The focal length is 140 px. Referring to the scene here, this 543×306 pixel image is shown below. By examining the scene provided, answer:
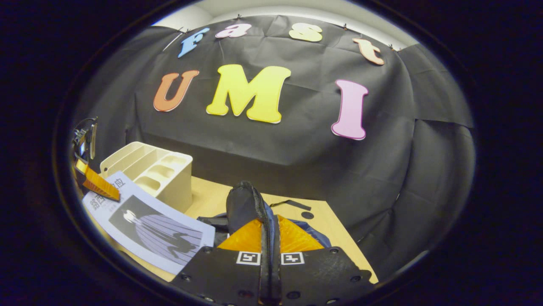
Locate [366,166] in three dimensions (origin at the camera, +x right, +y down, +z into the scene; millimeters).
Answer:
(465, 2, 556)

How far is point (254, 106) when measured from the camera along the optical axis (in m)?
0.57

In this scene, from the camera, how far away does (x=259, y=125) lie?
58.4cm

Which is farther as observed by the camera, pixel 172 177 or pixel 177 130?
pixel 177 130

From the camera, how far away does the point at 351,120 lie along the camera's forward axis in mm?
510

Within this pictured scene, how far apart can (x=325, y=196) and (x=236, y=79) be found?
0.79 m

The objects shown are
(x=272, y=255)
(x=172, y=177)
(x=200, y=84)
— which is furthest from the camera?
(x=200, y=84)

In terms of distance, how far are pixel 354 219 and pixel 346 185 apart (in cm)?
24.9

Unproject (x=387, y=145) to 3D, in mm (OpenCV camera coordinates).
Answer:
(578, -115, 499)

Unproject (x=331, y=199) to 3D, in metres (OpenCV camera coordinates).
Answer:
(0.309, 0.188, 0.636)

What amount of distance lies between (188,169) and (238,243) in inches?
15.58

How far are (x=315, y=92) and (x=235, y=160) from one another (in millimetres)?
513

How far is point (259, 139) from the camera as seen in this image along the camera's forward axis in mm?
595

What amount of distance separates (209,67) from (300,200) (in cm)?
94.2

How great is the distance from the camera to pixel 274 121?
0.57m

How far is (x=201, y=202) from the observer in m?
0.48

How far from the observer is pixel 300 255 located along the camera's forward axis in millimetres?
65

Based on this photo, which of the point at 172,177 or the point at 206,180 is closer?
the point at 172,177

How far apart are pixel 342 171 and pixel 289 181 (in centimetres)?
25.9

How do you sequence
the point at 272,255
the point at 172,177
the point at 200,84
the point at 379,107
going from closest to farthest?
the point at 272,255, the point at 172,177, the point at 379,107, the point at 200,84

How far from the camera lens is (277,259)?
68 millimetres

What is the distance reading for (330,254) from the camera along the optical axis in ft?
0.20

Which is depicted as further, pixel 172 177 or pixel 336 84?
pixel 336 84
